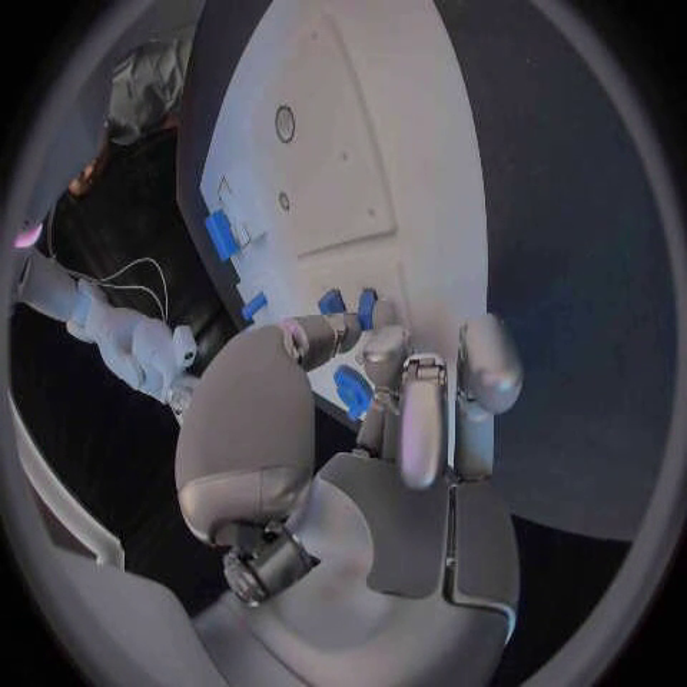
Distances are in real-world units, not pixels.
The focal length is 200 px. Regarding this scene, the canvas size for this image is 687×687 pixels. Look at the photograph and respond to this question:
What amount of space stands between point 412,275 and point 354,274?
46 millimetres

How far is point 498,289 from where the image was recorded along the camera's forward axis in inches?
3.43

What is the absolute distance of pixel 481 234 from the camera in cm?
7.9

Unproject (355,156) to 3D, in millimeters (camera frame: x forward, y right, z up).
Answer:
(90, 5, 84)

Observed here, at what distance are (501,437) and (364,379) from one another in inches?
6.32

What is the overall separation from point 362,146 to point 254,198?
136 millimetres

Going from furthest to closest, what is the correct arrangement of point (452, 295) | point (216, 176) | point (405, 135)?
1. point (216, 176)
2. point (452, 295)
3. point (405, 135)

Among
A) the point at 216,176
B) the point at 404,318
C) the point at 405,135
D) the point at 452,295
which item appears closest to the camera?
the point at 405,135

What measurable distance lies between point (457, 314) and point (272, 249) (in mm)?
191

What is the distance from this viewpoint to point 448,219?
8.6 centimetres

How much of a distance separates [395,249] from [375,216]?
0.021 meters

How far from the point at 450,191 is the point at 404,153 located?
0.028 metres

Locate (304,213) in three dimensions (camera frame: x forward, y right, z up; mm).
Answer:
(136, -33, 81)

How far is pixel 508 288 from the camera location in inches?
3.26

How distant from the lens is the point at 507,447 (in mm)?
144

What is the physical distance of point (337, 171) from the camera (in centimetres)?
10.0

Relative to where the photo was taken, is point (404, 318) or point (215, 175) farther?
point (215, 175)

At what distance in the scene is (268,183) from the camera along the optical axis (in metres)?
0.141

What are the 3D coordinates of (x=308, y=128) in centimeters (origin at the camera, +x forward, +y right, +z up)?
(9.3, -2.4, 10.9)

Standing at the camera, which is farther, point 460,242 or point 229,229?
point 229,229

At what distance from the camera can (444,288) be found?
108 millimetres

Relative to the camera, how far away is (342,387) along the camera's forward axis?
25.3cm

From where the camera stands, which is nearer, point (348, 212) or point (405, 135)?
point (405, 135)
